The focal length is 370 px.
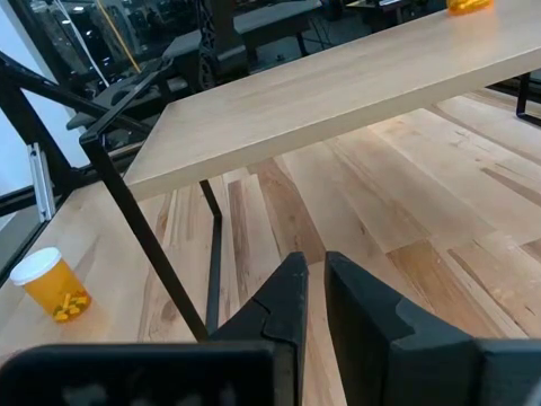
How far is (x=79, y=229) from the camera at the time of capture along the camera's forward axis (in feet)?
1.833

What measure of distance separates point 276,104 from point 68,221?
1.579ft

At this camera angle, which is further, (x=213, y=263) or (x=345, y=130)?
(x=213, y=263)

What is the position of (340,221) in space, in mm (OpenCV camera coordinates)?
(70, 18, 361)

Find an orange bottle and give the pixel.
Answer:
(469, 6)

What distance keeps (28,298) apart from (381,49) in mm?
481

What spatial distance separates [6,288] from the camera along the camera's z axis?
18.71 inches

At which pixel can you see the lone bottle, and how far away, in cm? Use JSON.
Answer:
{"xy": [53, 285], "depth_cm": 34.8}

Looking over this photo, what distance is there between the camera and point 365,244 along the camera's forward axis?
32.2 centimetres

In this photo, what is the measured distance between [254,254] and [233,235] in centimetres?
4.9

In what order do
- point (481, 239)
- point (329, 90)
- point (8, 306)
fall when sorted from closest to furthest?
point (329, 90)
point (481, 239)
point (8, 306)

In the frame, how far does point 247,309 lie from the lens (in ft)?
0.230

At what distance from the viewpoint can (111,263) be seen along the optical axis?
44.4 cm

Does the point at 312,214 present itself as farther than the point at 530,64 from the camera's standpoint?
Yes

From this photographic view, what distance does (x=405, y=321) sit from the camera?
63mm

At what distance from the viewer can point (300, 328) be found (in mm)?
67

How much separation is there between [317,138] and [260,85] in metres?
0.140

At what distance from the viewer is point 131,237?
0.482 metres

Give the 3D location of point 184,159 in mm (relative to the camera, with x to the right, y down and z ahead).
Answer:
(-51, -26, 222)
